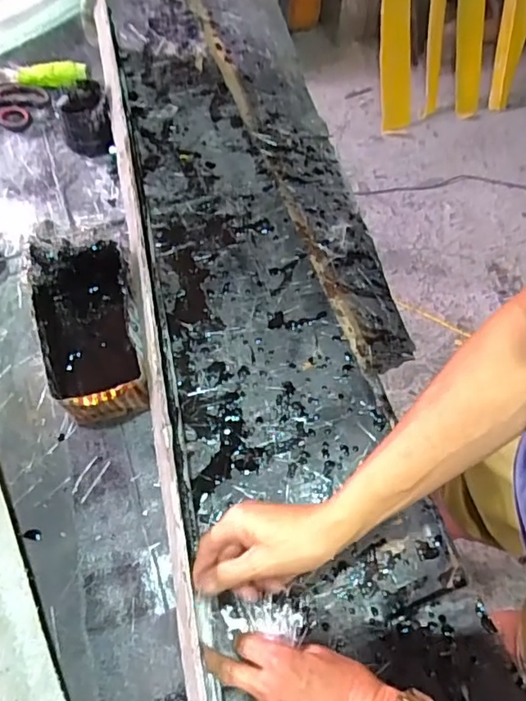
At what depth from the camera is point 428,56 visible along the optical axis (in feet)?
6.931

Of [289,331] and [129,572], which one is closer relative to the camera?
[129,572]

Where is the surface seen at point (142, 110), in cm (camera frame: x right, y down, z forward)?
(-18.3, -36.6, 83.0)

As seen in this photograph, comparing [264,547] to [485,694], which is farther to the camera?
[485,694]

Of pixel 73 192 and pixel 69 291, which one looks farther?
pixel 73 192

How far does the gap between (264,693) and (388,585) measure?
0.196 metres

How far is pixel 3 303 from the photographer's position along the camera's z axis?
68.7 centimetres

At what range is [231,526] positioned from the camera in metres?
0.458

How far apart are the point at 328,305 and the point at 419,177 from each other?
4.540 feet

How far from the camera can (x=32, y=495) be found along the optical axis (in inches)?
23.26

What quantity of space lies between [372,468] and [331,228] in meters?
0.425

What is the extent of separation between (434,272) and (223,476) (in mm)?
1260

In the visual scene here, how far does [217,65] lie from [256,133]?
14.5cm

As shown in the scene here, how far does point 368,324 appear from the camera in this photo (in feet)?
2.277

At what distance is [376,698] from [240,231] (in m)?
0.550

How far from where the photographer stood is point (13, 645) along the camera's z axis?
49.1cm

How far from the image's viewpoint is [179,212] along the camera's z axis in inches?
29.51

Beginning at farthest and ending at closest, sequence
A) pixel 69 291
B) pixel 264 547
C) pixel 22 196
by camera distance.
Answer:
pixel 22 196, pixel 69 291, pixel 264 547

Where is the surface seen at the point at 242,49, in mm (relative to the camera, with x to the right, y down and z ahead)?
(-35, -500, 905)

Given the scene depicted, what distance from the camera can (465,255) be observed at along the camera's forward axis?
1.695 meters

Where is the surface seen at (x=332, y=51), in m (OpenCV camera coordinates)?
(0.306, -1.323, 2.412)

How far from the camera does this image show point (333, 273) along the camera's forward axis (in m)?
0.719

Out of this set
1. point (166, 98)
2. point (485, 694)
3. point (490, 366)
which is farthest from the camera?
point (166, 98)
